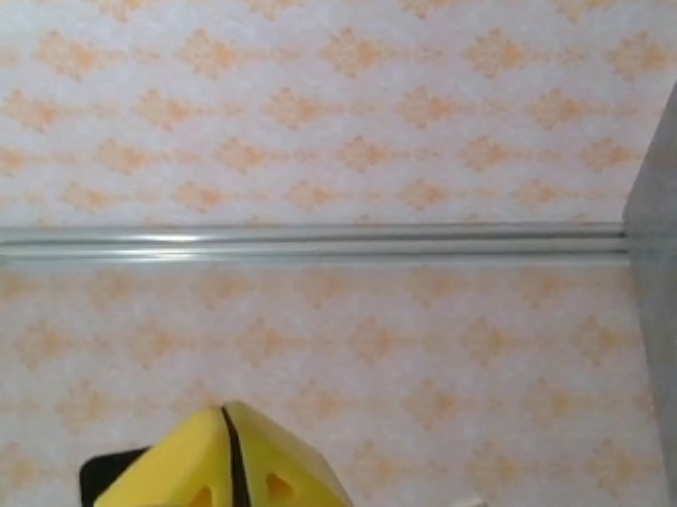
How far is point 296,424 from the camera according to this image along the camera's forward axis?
845 millimetres

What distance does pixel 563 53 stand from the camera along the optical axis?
26.43 inches

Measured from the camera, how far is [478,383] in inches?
33.41

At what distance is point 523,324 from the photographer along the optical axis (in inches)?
34.48

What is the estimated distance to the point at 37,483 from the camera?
0.843m

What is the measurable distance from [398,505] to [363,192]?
329mm

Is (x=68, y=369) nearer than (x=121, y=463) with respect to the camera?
No

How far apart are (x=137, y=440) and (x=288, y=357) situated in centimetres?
17.6

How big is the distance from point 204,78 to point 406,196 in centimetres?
26.1

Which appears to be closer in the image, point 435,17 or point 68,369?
point 435,17

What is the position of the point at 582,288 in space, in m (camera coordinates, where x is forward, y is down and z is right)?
(0.890, 0.040, 0.280)

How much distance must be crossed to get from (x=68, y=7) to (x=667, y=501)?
71.1 cm

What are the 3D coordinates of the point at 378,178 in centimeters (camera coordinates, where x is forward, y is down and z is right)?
(84.8, -8.0, 4.4)

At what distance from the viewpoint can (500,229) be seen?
0.905 metres

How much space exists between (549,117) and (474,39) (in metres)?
0.127

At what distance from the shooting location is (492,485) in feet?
2.604

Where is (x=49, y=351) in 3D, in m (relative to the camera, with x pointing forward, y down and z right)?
(0.915, 0.107, -0.313)

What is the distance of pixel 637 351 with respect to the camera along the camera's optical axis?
0.846m

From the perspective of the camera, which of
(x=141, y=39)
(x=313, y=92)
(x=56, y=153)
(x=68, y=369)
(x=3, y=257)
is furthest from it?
(x=3, y=257)

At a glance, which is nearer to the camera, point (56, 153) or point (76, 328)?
point (56, 153)

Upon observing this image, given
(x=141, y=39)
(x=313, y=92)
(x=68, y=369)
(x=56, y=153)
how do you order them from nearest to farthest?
(x=141, y=39) < (x=313, y=92) < (x=56, y=153) < (x=68, y=369)

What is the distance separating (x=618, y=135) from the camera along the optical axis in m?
0.759

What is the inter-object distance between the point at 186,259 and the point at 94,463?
2.333 ft
